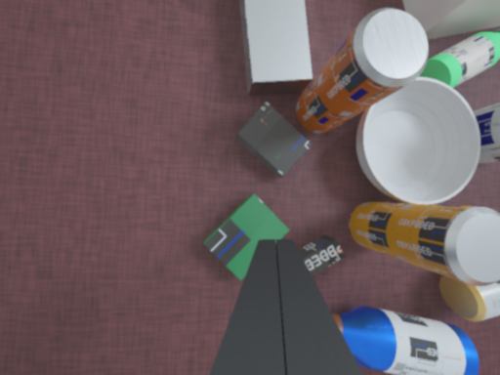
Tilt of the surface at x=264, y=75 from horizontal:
1°
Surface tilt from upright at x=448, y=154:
37°
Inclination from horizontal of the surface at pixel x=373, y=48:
0°
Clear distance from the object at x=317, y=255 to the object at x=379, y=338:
4.0 cm
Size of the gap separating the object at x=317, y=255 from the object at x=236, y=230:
2.5 cm
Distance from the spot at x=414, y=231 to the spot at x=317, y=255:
9.4 cm
